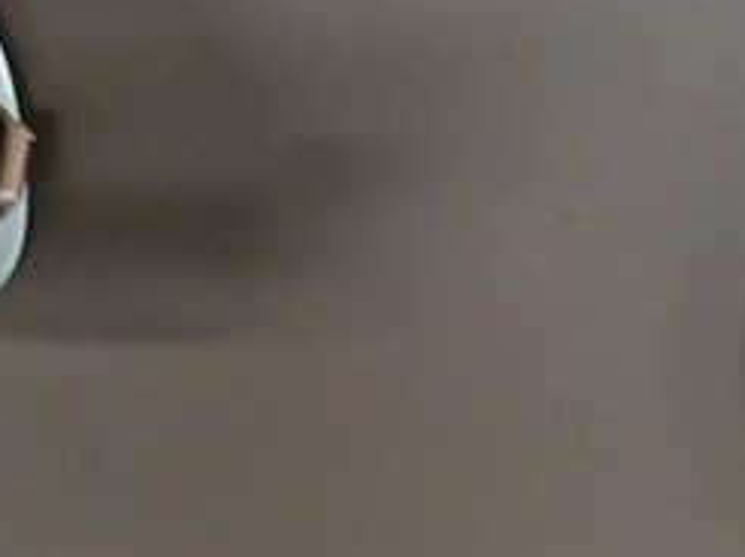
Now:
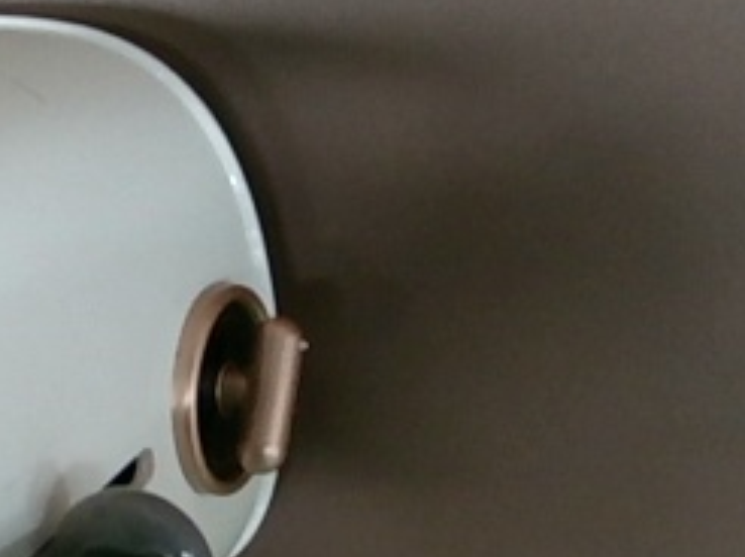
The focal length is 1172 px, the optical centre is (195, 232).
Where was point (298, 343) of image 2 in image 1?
[29, 136]
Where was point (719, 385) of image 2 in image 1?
[274, 162]
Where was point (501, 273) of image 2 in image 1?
[154, 100]
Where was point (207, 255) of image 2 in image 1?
out of view
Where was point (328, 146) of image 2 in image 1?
[52, 25]
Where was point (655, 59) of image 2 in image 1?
out of view
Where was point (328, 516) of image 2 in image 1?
[63, 260]
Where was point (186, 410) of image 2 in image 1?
out of view
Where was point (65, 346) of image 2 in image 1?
out of view
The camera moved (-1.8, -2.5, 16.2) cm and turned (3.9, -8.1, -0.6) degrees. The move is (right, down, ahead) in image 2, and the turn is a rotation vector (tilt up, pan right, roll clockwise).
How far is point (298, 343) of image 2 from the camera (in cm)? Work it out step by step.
In image 1: (29, 136)
Lens distortion: small
Without the rotation = (29, 136) rotated by (-3.9, 8.1, 0.6) degrees = (197, 216)
Parallax in y = 216 − 343 = -127 px
Pixels from centre = 216 − 232 = -16 px
Depth = (focal length × move down − pixels from centre × move ahead) ÷ parallax = (1172 × (-2.5) − (-16) × 16.2) ÷ (-127) = (-2930 − (-259.2)) ÷ (-127) = -2670.8 ÷ (-127) = 21.0 cm
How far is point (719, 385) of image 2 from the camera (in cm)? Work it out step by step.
In image 1: (274, 162)
Lens distortion: small
Without the rotation = (274, 162) rotated by (-3.9, 8.1, 0.6) degrees = (443, 243)
Parallax in x = 443 − 719 = -276 px
Pixels from centre = 443 − 195 = 248 px
Depth = (focal length × move right − pixels from centre × move ahead) ÷ parallax = (1172 × (-1.8) − 248 × 16.2) ÷ (-276) = (-2109.6 − 4017.6) ÷ (-276) = -6127.2 ÷ (-276) = 22.2 cm
